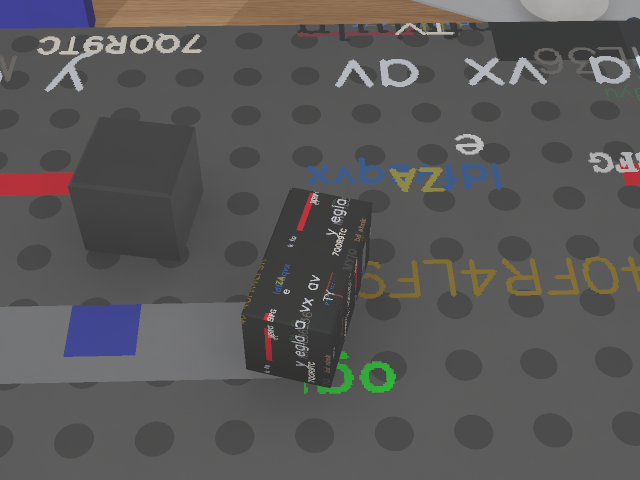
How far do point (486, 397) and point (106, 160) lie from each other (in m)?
0.18

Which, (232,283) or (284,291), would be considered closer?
(284,291)

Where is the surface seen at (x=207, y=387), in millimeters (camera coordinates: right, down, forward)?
(-45, 59, 383)

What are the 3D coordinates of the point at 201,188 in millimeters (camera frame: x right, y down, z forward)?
(-55, -24, 447)

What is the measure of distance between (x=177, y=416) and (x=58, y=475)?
49 millimetres

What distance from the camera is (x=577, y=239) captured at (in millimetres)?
435

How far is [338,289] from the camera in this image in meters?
0.37

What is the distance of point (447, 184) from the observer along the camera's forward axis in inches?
18.00

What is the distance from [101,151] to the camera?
1.340ft

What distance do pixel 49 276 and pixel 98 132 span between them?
6.7cm

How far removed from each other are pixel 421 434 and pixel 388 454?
1.6 cm

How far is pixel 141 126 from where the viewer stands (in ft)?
1.37

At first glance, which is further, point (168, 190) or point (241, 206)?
point (241, 206)

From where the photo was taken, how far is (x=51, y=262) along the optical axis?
42.5cm

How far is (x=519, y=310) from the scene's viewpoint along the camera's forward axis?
0.41 meters

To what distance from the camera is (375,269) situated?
42.3 centimetres

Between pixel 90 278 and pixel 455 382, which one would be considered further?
pixel 90 278
